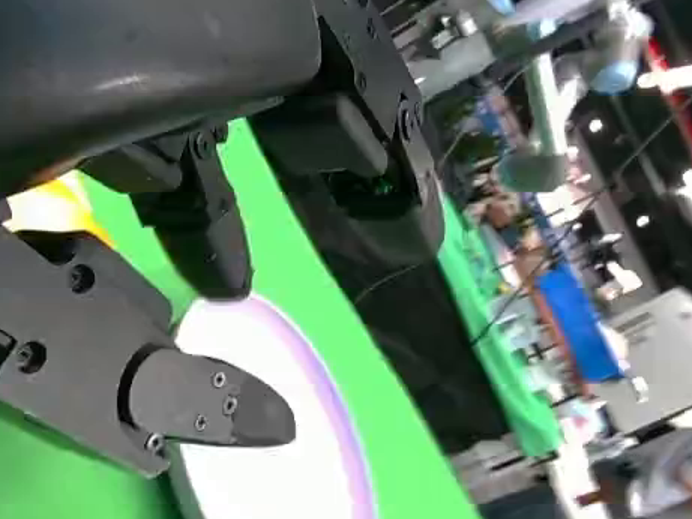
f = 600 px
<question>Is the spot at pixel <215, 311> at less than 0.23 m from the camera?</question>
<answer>no</answer>
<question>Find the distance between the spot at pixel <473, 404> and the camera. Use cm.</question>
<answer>113 cm</answer>
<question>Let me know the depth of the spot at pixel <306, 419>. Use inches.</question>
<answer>16 in</answer>
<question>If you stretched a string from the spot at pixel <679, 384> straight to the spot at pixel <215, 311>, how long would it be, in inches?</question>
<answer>55 in</answer>
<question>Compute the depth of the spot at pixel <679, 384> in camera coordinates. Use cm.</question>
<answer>141 cm</answer>
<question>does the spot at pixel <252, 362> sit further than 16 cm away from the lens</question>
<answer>yes</answer>
